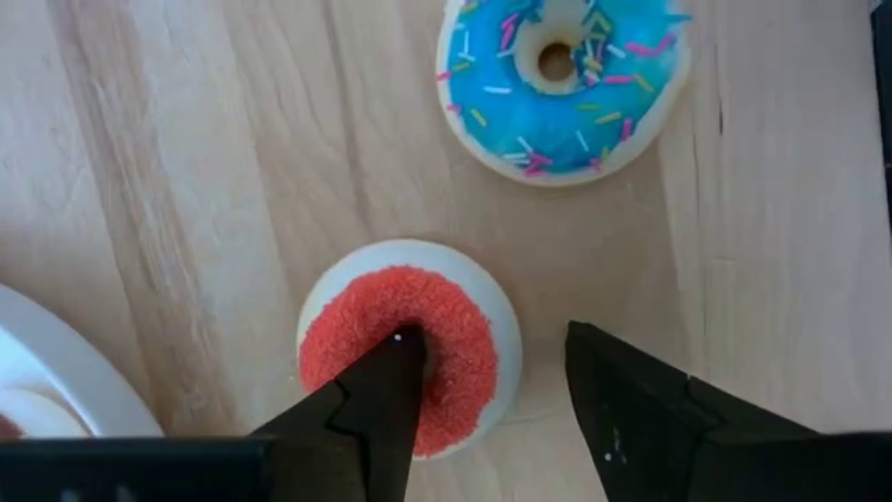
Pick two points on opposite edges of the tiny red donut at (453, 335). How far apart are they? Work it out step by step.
Actual span: about 5.2 cm
Edges: (318, 281), (511, 401)
Span in pixels = sqrt((511 - 318)^2 + (401 - 281)^2) = 227 px
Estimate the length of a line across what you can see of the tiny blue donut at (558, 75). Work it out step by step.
Actual span: about 4.8 cm
Edges: (438, 93), (678, 93)
Span in pixels = 678 - 438 = 240 px
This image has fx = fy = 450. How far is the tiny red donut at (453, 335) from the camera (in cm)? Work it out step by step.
Depth = focal length * actual span / span in pixels = 450 * 5.2 / 227 = 10.3 cm
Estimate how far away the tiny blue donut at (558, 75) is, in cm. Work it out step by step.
Depth = focal length * actual span / span in pixels = 450 * 4.8 / 240 = 9.0 cm
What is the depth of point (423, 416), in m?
0.103
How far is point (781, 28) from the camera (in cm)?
9.5
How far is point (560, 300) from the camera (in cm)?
10.8
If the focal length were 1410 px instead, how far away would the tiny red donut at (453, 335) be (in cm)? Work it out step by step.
Depth = focal length * actual span / span in pixels = 1410 * 5.2 / 227 = 32.3 cm
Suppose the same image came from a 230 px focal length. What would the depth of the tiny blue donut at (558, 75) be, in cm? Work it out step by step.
Depth = focal length * actual span / span in pixels = 230 * 4.8 / 240 = 4.6 cm
